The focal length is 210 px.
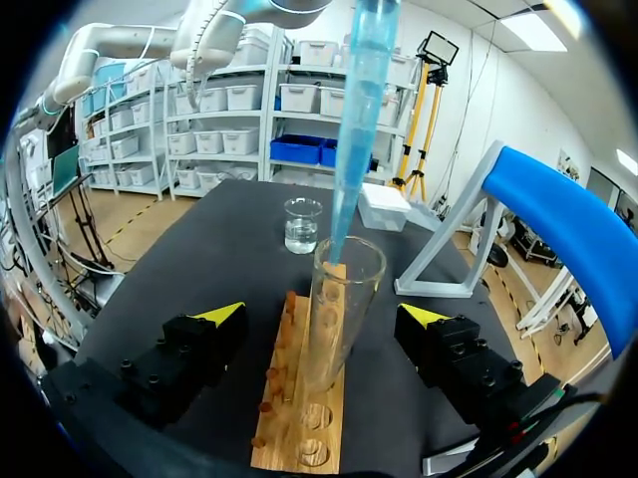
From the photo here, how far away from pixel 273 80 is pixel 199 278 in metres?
1.683

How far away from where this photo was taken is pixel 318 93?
4.702 feet

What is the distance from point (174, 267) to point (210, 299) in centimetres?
10.5

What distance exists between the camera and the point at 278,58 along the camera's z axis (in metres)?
1.221

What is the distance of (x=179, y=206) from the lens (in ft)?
6.186

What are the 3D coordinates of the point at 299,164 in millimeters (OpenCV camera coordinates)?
(-199, -568, 1686)

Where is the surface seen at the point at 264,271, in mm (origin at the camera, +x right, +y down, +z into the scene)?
(-95, 62, 329)

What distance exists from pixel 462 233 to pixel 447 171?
79.6cm

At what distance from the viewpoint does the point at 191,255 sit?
32.7 cm

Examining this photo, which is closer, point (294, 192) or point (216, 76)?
point (294, 192)

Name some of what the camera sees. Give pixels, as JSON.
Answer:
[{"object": "tube", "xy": [339, 319]}]

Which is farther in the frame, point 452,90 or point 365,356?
point 452,90

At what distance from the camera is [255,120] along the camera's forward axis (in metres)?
1.930

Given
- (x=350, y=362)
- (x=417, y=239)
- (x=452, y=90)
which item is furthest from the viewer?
(x=452, y=90)

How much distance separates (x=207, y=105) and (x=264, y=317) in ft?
6.757

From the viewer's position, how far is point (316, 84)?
1.421m

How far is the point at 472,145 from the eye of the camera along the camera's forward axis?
190.9cm

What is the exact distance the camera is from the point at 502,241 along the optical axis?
158.8 cm
